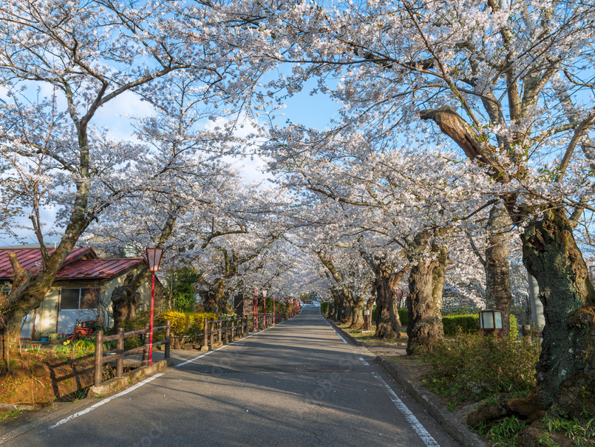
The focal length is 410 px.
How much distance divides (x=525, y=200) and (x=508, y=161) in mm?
570

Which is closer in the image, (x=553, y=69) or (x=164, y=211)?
(x=553, y=69)

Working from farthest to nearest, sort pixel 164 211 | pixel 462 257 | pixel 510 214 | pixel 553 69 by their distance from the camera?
pixel 164 211
pixel 462 257
pixel 553 69
pixel 510 214

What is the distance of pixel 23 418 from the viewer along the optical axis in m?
5.70

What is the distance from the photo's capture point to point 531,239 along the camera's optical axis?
5.55 meters

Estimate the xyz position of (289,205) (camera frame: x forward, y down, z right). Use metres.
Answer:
(17.10, -0.77, -0.36)

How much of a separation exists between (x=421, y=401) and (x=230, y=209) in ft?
31.3

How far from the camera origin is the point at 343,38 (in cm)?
598

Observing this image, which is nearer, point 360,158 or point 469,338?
point 469,338

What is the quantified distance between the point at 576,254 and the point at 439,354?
383 centimetres

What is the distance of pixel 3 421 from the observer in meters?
5.52

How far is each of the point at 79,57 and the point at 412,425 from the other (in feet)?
32.3

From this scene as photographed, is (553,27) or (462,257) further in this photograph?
(462,257)

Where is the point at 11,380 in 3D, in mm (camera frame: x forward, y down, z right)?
(6851, 2737, -4988)

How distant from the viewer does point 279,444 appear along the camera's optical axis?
454 centimetres

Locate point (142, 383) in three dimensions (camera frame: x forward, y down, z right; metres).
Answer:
(8.06, 3.23, -3.14)

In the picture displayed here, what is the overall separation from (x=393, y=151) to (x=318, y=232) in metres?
7.84

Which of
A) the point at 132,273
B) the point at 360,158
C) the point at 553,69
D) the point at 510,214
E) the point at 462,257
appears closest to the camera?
the point at 510,214

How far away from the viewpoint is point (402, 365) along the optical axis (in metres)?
10.3

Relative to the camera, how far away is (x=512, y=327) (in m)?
14.3

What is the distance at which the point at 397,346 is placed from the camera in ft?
52.7

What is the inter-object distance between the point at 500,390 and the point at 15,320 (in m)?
8.65

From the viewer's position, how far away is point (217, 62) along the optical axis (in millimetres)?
7172
